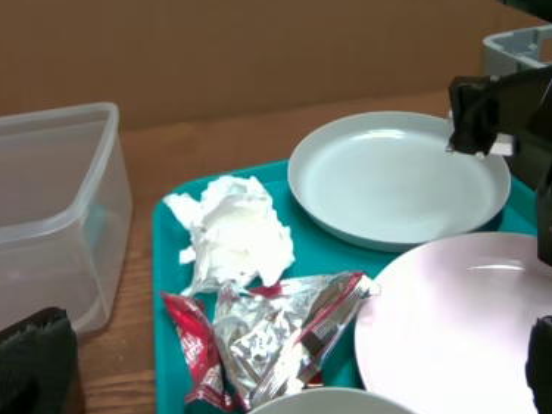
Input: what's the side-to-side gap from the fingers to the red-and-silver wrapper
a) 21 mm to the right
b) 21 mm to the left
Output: b
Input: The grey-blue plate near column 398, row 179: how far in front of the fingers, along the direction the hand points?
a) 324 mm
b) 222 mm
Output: a
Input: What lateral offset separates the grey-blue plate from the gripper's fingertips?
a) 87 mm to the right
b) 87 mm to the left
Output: a
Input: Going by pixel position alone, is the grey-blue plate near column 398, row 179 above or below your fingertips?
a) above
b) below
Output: a
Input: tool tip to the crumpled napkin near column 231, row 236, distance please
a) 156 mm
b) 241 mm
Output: b
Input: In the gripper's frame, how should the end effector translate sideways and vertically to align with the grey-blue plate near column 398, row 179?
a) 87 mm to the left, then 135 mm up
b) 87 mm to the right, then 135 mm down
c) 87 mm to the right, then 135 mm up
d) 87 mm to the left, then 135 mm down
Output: b
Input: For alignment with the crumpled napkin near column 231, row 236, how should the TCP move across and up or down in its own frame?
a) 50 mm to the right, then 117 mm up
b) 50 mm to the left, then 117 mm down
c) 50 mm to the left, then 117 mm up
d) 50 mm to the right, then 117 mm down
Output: b
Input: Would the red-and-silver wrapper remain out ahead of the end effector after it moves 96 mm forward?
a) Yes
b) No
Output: a
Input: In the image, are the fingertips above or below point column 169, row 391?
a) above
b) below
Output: a
